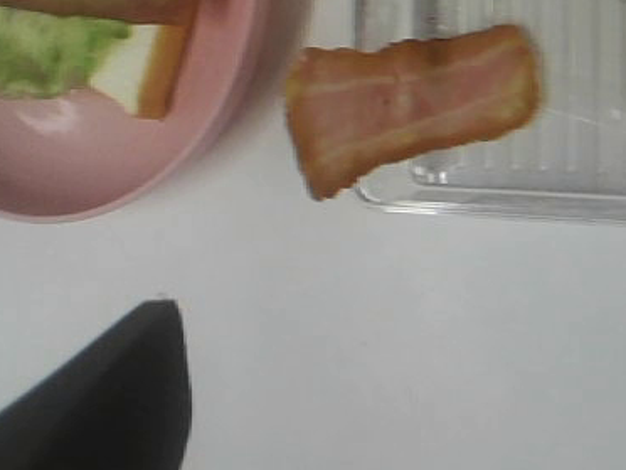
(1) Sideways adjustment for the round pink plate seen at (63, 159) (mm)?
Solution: left by 156 millimeters
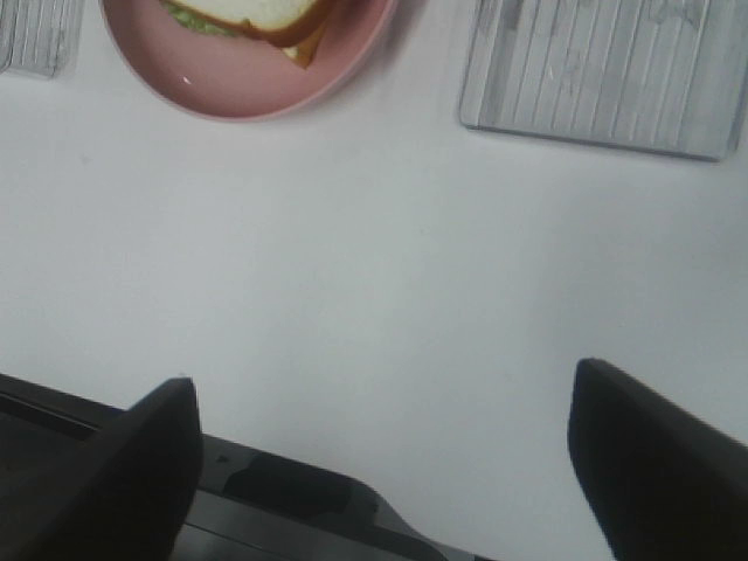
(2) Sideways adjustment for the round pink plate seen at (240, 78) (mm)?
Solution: left by 81 millimeters
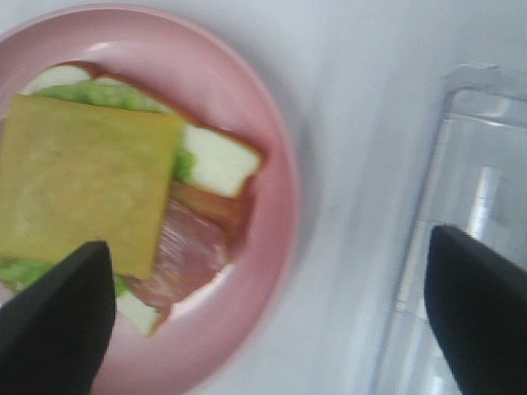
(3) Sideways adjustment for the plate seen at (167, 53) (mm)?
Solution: left by 46 millimeters
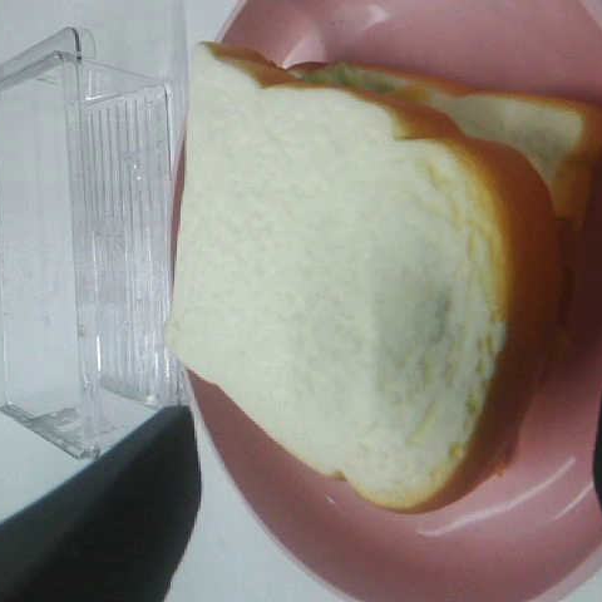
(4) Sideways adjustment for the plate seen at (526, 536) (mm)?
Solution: right by 41 millimeters
